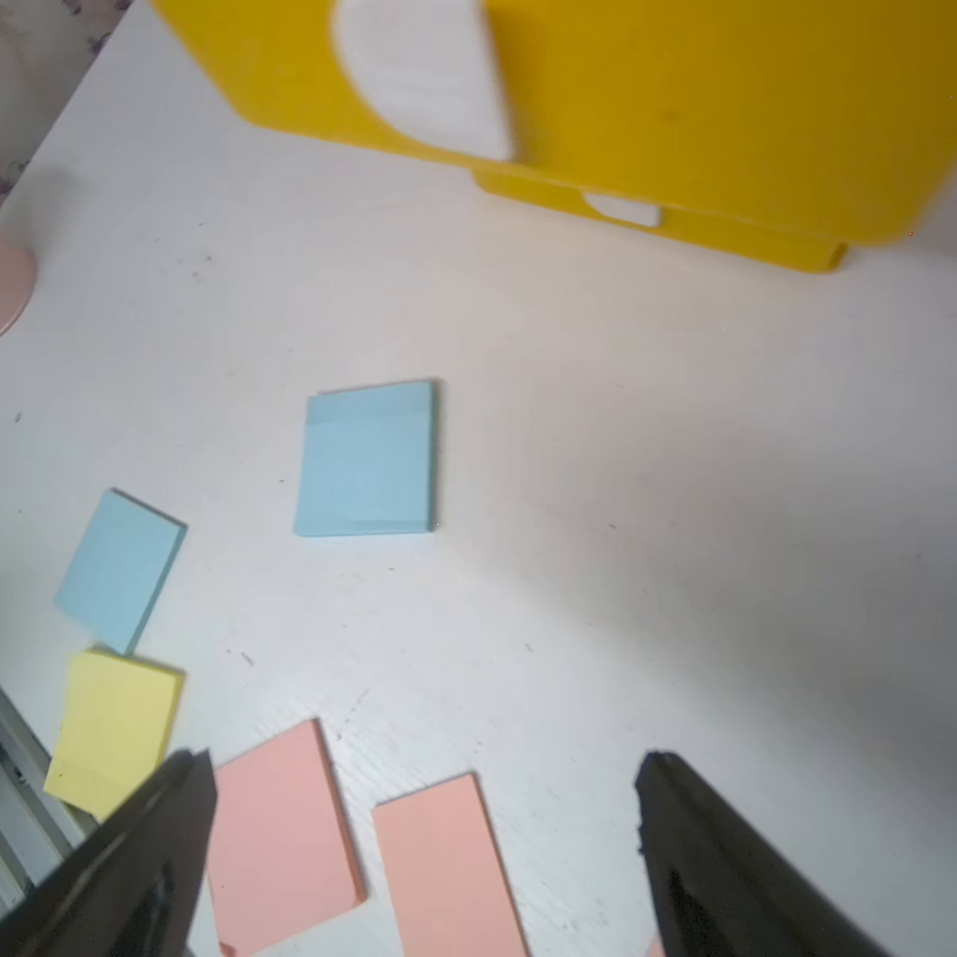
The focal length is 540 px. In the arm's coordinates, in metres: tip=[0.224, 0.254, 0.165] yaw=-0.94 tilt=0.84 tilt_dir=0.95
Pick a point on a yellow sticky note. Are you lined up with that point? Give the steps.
Yellow sticky note: at (122, 695)
Going straight down, the gripper lands at: (530, 715)
Error right in the picture ≈ -0.229 m
Error up in the picture ≈ 0.003 m
Picture right, in the arm's axes = (cos(yaw), sin(yaw)) = (cos(-0.94), sin(-0.94)) = (0.590, -0.808)
Picture up, in the arm's axes = (-sin(yaw), cos(yaw)) = (0.808, 0.590)
Move = error right × picture right + error up × picture up = -0.229 × (0.590, -0.808) + 0.003 × (0.808, 0.590) = (-0.133, 0.187) m
New position = tip + move = (0.224, 0.254) + (-0.133, 0.187) = (0.091, 0.441) m
Length of the move = √((-0.133)² + 0.187²) = 0.229 m
Lined up (within 0.02 m)? 0.229 ≥ 0.02, so no
